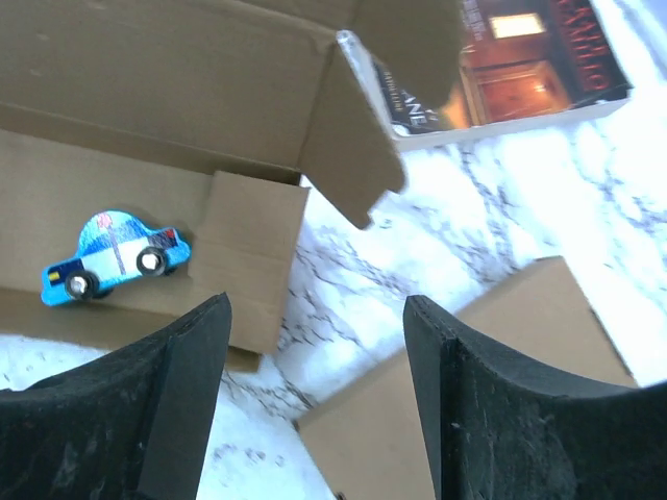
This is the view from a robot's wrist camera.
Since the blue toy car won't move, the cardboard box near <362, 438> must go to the left in the image to meet it.
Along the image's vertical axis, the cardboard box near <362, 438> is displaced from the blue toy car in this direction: down.
